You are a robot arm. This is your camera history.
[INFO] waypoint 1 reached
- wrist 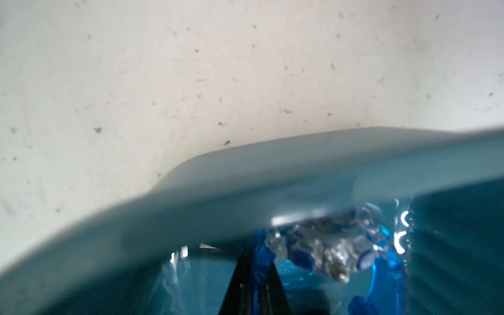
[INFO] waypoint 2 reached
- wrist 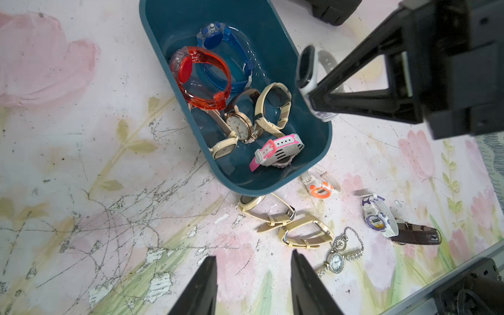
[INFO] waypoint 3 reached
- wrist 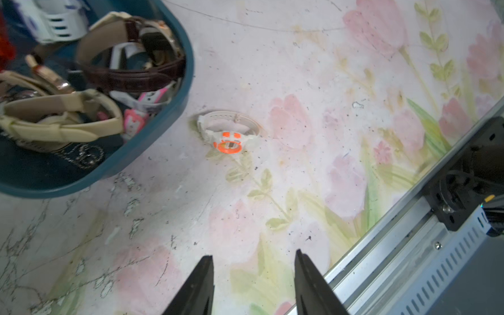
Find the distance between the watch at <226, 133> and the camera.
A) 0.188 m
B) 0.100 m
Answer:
A) 0.188 m
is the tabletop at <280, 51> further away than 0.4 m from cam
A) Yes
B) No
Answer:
B) No
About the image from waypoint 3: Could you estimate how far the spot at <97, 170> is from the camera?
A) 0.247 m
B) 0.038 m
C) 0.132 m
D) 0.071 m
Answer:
C) 0.132 m
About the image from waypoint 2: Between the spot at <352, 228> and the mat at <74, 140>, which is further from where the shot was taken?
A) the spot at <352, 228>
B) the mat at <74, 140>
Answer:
A) the spot at <352, 228>
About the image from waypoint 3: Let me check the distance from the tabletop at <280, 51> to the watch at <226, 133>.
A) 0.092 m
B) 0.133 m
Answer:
B) 0.133 m
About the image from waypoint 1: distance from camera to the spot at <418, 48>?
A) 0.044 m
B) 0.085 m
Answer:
B) 0.085 m
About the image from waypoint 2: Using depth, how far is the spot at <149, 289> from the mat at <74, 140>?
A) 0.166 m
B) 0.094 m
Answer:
A) 0.166 m
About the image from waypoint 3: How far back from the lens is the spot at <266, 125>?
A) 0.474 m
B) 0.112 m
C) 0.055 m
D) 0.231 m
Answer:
D) 0.231 m
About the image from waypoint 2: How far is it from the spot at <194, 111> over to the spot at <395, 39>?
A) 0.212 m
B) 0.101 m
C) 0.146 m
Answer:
A) 0.212 m
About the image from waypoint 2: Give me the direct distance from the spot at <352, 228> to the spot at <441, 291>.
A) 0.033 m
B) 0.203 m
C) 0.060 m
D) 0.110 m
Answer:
B) 0.203 m
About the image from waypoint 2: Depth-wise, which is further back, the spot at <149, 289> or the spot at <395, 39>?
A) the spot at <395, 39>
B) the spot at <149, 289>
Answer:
B) the spot at <149, 289>
